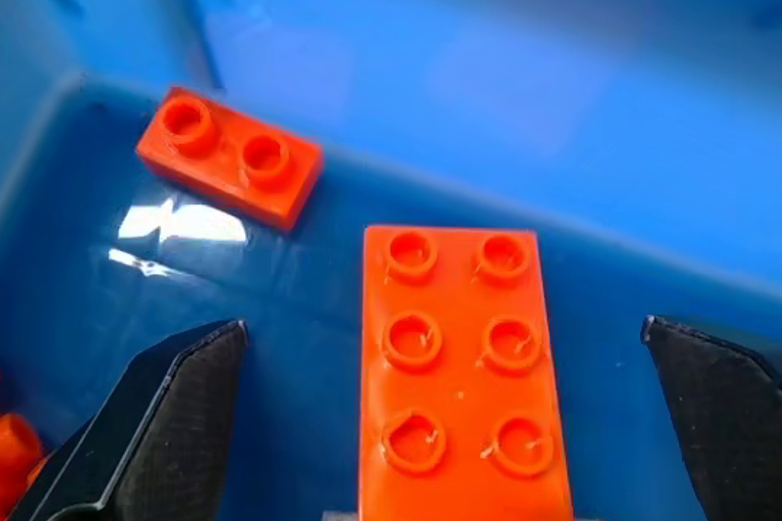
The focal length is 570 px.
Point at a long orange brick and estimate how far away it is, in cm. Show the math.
Location: (464, 443)
Endpoints: (360, 423), (560, 428)
Apparent size = √((560 - 360)² + (428 - 423)²) = 200 px
True size ≈ 2.9 cm
Depth = focal length × true size / apparent size = 570 × 2.9 / 200 = 8.3 cm
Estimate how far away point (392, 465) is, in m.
0.08
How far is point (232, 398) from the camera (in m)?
0.09
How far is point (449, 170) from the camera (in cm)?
10.9
